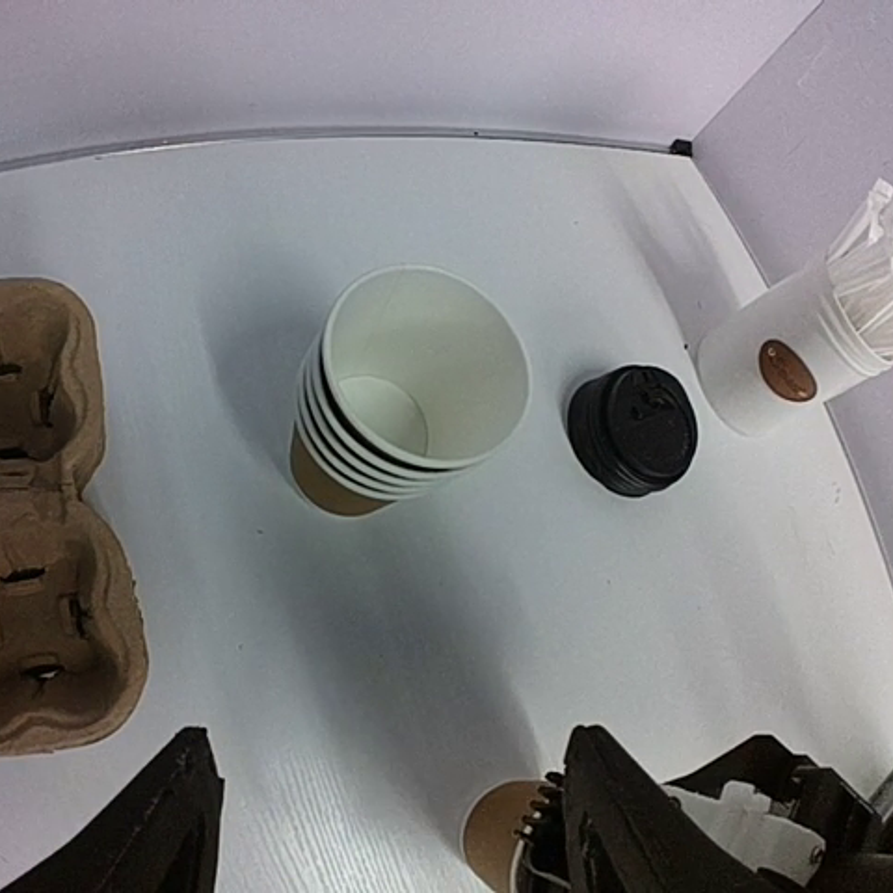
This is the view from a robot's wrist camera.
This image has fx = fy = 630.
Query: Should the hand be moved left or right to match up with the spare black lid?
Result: right
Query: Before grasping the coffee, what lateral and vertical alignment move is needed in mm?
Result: 49 right, 214 down
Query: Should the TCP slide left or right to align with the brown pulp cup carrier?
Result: left
